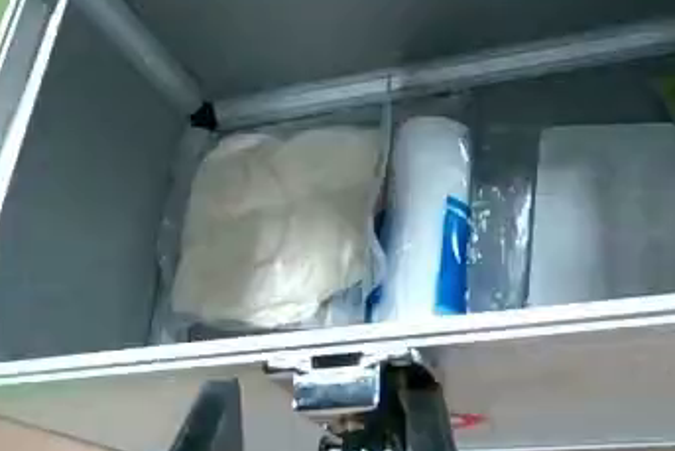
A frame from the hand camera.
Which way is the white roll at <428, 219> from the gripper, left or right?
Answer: right
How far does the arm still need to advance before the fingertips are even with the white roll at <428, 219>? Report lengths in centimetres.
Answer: approx. 11.0 centimeters
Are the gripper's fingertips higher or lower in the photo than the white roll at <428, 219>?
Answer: lower
